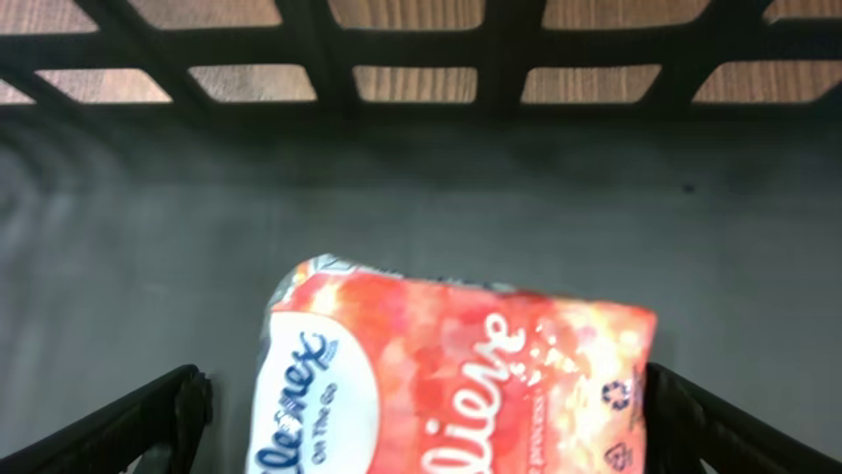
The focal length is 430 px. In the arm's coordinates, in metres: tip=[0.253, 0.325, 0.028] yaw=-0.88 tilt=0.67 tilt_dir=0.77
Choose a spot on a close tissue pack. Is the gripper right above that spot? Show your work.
Close tissue pack: at (447, 383)
Going straight down, the gripper lands at: (417, 389)
Offset right in the picture ≈ 0.007 m
Offset up in the picture ≈ 0.003 m
Picture right, in the arm's axes = (cos(yaw), sin(yaw)) = (cos(-0.88), sin(-0.88)) = (0.637, -0.771)
Picture up, in the arm's axes = (-sin(yaw), cos(yaw)) = (0.771, 0.637)
Move = offset right × picture right + offset up × picture up = 0.007 × (0.637, -0.771) + 0.003 × (0.771, 0.637) = (0.007, -0.003) m
New position = tip + move = (0.253, 0.325) + (0.007, -0.003) = (0.260, 0.322) m
Length of the move = √(0.007² + (-0.003)²) = 0.008 m
Lined up (within 0.02 m)? 0.008 < 0.02, so yes
